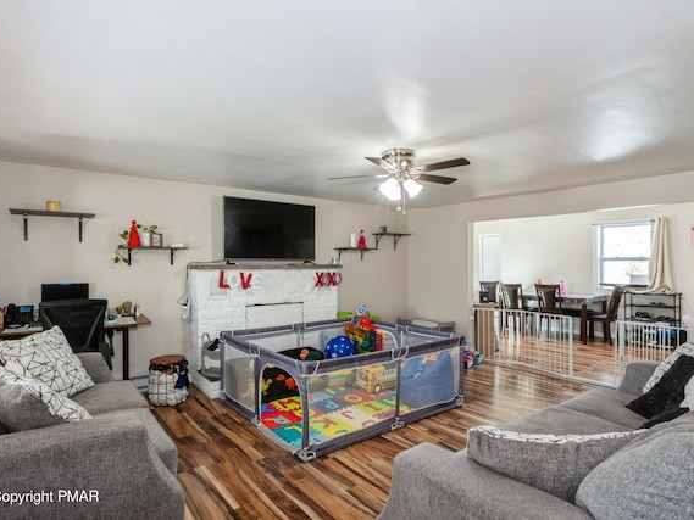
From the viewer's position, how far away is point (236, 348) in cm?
363

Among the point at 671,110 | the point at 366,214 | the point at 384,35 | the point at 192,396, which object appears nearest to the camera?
the point at 384,35

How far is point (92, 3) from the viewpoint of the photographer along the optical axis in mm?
1359

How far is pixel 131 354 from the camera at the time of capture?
4.14 m

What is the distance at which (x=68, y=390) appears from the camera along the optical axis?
93.9 inches

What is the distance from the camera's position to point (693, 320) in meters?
6.28

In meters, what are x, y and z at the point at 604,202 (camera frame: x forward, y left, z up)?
(4.55, -2.87, 0.64)

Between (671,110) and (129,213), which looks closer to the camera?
(671,110)

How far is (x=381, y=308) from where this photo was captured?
6466 mm

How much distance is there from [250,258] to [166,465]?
10.1 feet

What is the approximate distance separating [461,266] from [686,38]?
4488 mm

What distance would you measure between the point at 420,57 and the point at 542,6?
496mm

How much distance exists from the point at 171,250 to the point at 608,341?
6.93 m

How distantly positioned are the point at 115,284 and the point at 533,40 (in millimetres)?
4138

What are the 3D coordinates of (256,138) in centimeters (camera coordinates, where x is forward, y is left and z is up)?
(288, 66, 89)

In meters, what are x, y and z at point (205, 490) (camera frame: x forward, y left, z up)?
(2.35, 0.85, -1.38)

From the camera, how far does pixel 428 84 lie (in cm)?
203

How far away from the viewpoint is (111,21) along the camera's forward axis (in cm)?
147

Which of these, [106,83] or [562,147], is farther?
[562,147]

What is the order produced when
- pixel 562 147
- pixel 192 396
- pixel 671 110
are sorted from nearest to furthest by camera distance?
pixel 671 110 → pixel 562 147 → pixel 192 396

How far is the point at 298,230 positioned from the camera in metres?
5.21

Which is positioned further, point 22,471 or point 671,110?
point 671,110

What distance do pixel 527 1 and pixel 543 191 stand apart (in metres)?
4.04
